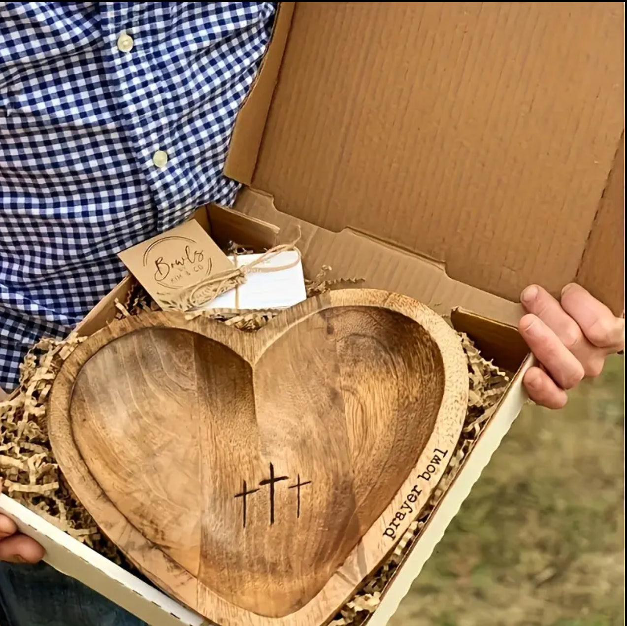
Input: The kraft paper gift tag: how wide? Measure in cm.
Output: 6.0cm
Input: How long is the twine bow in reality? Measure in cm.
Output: 9.4cm
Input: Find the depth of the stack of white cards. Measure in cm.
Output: 76.7cm
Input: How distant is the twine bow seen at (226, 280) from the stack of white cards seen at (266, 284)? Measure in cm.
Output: 2.7cm
